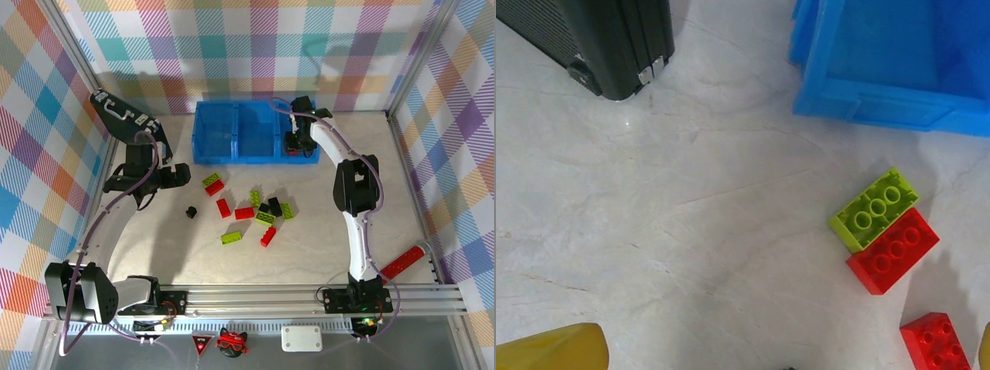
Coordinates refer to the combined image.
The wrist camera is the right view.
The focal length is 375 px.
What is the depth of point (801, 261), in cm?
27.4
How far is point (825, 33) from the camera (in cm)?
21.8
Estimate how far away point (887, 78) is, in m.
0.33
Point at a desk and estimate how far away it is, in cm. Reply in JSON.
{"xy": [681, 211], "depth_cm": 26.4}
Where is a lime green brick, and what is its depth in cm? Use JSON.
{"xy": [876, 208], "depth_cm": 28.0}
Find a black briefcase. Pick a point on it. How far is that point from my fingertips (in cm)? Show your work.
Where the fingertips would meet: pixel (792, 344), depth ≈ 9.3 cm
Black briefcase: pixel (605, 21), depth ≈ 18.4 cm
Ahead = object depth − fingertip depth = 18.4 − 9.3 = 9.1 cm
Right of the fingertips ≈ -9.2 cm
Down from the fingertips ≈ -12.5 cm
Total distance = √(ahead² + right² + down²) = √(9.1² + (-9.2)² + (-12.5)²) = 18.0 cm
